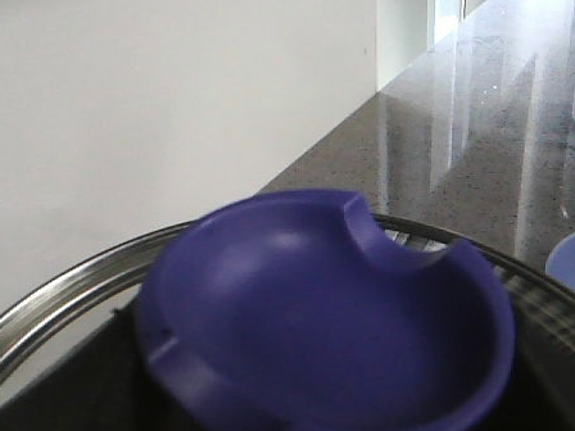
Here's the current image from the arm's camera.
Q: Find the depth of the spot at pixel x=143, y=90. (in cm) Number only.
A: 43.4
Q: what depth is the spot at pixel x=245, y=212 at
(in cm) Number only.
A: 11.3
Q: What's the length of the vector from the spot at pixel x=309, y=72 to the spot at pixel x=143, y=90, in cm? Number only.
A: 23.4
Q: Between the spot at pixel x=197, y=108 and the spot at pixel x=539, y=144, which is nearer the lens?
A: spot at pixel x=197, y=108
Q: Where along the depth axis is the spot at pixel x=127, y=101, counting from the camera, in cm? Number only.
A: 42.5
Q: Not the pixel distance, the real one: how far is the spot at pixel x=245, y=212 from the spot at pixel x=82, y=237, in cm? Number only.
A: 33.4
